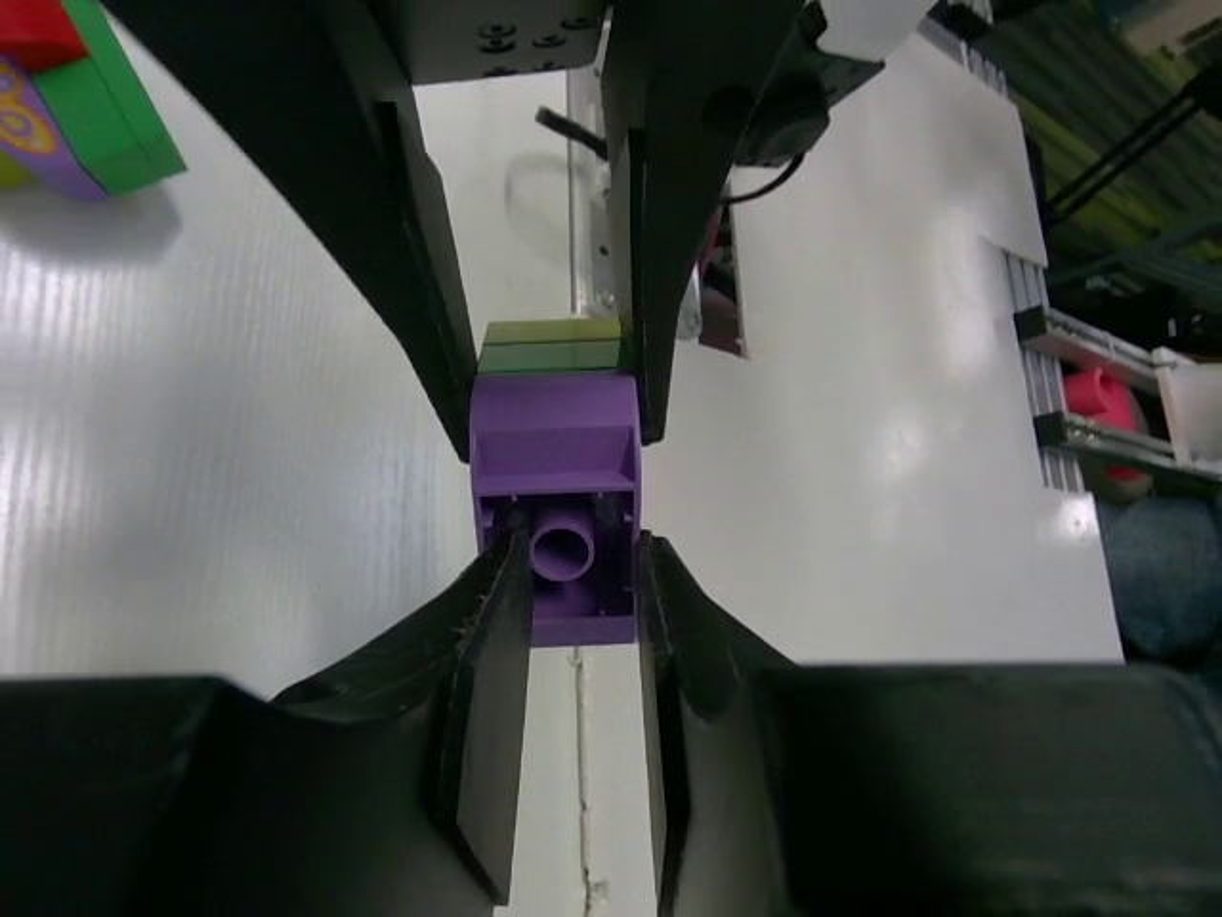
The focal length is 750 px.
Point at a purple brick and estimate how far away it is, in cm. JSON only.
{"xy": [31, 138], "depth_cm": 24.4}
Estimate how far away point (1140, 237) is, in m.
3.39
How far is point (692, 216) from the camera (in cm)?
12.1
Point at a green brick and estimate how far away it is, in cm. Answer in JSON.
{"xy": [562, 354], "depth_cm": 15.9}
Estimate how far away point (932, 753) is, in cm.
3.2
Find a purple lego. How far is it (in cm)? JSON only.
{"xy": [554, 434], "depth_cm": 14.0}
